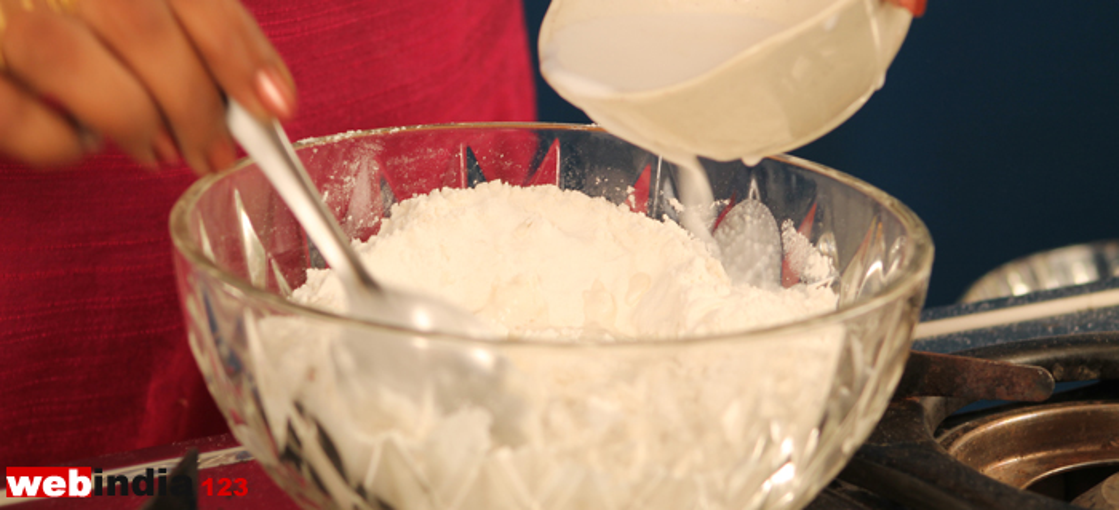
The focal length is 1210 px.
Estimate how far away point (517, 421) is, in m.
0.289
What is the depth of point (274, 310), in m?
0.288
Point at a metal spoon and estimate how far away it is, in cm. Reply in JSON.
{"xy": [334, 240], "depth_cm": 33.8}
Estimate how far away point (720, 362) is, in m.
0.279
